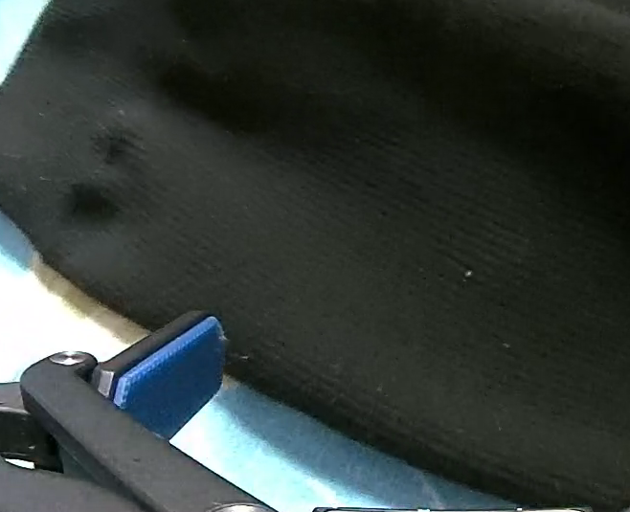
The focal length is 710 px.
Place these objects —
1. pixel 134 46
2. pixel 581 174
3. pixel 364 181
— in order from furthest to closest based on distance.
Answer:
pixel 134 46
pixel 364 181
pixel 581 174

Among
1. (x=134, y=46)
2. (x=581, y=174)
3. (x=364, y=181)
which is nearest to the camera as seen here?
(x=581, y=174)

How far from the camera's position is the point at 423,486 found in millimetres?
163

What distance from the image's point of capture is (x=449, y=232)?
0.170 meters

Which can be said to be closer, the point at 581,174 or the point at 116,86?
the point at 581,174

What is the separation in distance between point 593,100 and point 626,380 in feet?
0.215

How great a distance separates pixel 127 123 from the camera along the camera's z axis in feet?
0.676

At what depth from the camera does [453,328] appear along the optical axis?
0.541 ft

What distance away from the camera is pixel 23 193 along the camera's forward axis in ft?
0.691

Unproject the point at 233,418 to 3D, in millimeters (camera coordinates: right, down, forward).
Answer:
(-22, 42, 180)

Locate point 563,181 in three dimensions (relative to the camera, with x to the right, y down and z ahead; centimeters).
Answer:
(5.8, -1.7, 16.0)

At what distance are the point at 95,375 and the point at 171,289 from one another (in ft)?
0.259

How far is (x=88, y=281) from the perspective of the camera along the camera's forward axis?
0.197 meters

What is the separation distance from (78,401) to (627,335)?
0.395 ft

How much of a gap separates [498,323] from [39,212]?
0.449 ft

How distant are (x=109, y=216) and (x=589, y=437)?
0.454ft

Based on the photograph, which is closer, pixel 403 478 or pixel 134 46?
pixel 403 478

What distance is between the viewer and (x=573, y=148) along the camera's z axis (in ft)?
0.510

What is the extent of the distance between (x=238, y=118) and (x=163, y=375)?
0.098 meters

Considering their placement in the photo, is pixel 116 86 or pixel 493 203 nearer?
pixel 493 203

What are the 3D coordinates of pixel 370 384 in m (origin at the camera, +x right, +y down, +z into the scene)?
(0.012, 0.030, 0.164)

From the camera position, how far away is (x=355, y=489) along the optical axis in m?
0.167

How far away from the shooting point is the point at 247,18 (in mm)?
189
